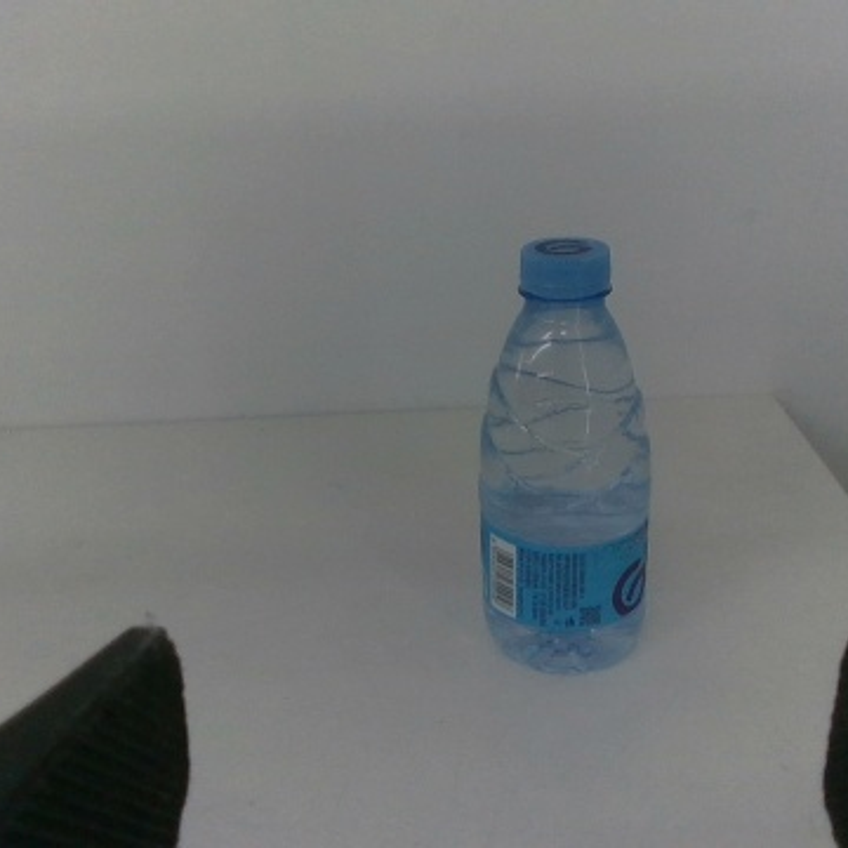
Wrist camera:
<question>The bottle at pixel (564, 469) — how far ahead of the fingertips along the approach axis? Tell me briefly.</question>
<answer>26.0 cm or so.</answer>
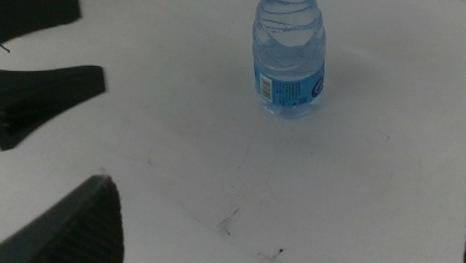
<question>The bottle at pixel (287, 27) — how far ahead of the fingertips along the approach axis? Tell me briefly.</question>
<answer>33.9 cm or so.</answer>
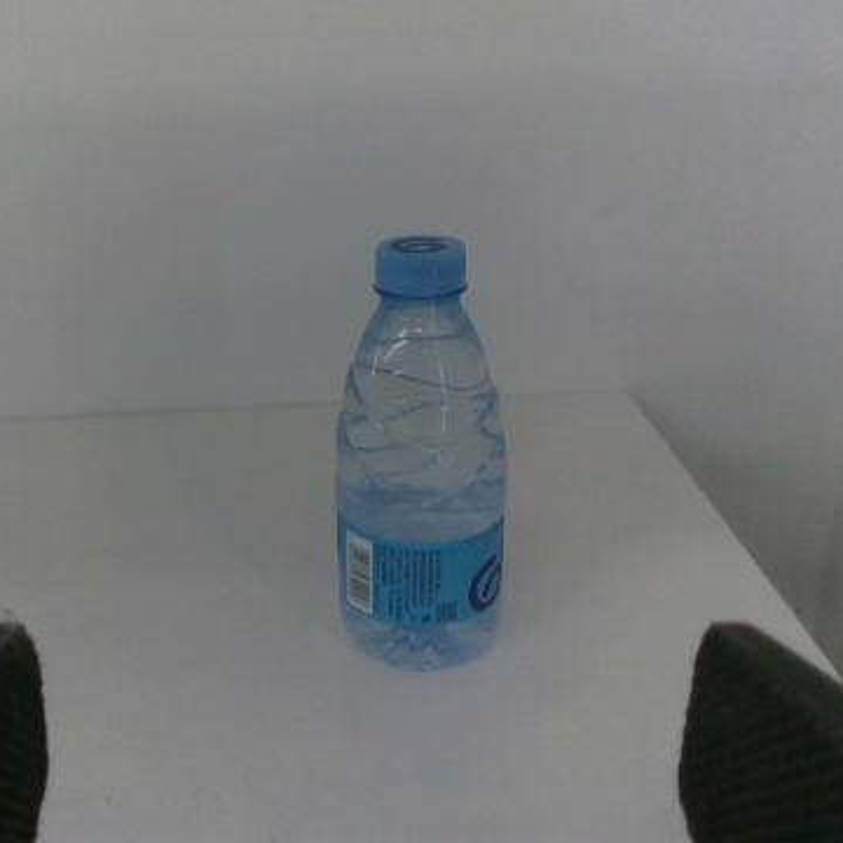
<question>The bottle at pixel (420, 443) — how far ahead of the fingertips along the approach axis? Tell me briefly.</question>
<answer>26.1 cm or so.</answer>
